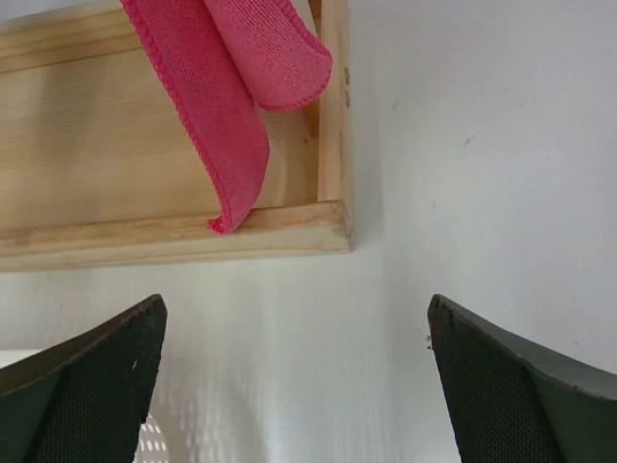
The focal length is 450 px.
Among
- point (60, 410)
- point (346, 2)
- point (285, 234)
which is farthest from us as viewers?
point (346, 2)

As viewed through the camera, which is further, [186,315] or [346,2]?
[346,2]

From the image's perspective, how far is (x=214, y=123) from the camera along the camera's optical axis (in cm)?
20.9

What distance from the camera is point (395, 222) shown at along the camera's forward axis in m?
0.32

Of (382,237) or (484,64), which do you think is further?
(484,64)

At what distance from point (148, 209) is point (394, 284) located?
202 mm

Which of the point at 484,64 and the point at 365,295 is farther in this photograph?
the point at 484,64

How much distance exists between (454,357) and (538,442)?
4.2 cm

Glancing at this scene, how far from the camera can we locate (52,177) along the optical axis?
0.39m

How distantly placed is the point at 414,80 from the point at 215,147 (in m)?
0.21

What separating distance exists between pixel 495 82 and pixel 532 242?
0.13 meters

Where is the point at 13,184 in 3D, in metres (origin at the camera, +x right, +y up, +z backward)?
(-0.268, 0.043, -0.401)

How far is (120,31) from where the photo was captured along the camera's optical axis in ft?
1.35

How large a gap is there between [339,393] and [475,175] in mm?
174

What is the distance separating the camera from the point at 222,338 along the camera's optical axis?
31.0 centimetres

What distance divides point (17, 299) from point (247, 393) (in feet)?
0.71

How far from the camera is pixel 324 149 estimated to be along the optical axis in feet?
0.94

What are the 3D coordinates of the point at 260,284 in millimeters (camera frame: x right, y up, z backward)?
(-34, -38, -319)

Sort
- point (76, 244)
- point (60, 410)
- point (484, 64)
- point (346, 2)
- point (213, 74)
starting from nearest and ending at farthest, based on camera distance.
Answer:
point (60, 410), point (213, 74), point (76, 244), point (484, 64), point (346, 2)

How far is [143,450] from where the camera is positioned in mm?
234

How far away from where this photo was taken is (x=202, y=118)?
0.651 feet

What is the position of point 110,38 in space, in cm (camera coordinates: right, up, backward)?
(-18.5, 18.1, -41.9)

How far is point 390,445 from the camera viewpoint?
26.3 cm
